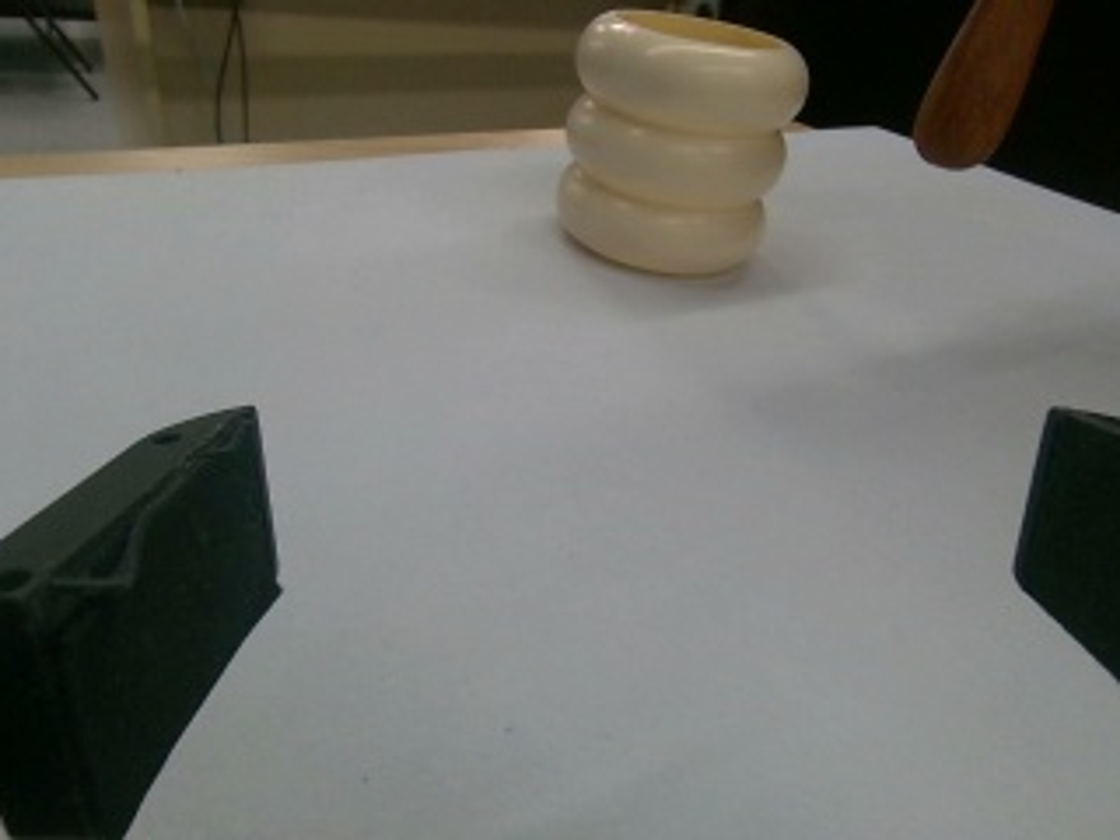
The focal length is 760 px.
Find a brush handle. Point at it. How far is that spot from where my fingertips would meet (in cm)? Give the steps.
Where the fingertips would meet: at (631, 433), depth ≈ 11.2 cm
Brush handle: at (981, 82), depth ≈ 25.7 cm
Forward = object depth − fingertip depth = 25.7 − 11.2 = 14.5 cm
Right of the fingertips ≈ 13.2 cm
Down from the fingertips ≈ -11.7 cm
Distance = √(forward² + right² + down²) = √(14.5² + 13.2² + (-11.7)²) = 22.8 cm
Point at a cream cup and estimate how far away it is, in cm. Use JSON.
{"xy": [684, 141], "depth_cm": 31.8}
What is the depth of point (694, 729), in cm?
16.3
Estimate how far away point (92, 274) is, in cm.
28.7
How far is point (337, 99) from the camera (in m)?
1.50
